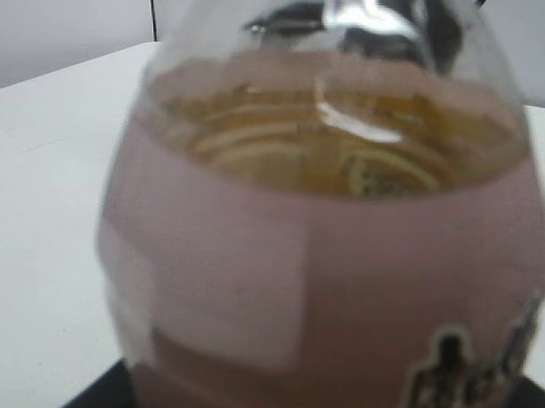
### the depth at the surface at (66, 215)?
295 millimetres

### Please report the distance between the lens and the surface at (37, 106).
404 millimetres

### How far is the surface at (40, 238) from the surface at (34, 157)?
87 millimetres

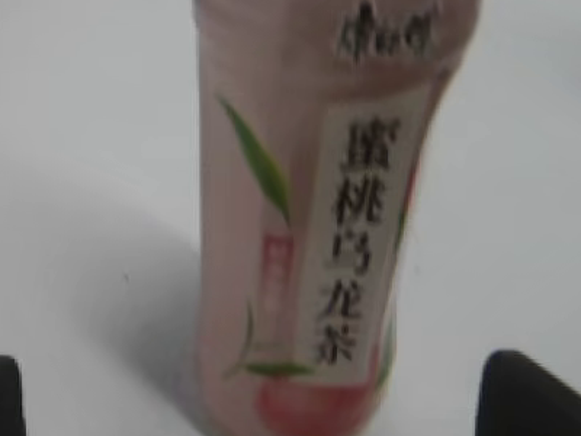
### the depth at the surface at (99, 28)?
434 millimetres

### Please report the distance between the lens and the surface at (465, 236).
307 millimetres

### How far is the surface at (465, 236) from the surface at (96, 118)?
188 millimetres

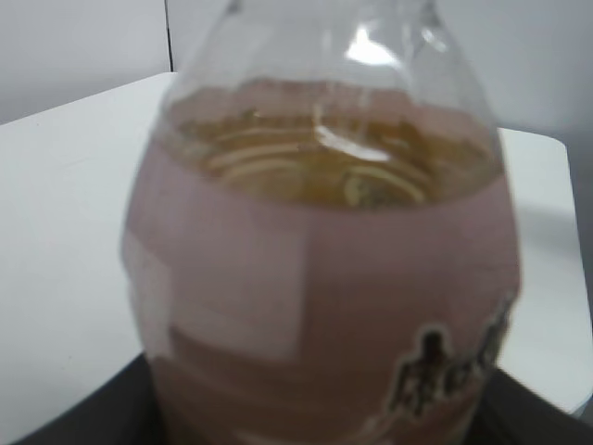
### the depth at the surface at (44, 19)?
463 millimetres

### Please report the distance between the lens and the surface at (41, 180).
323 millimetres

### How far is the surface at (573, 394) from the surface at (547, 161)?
261 millimetres

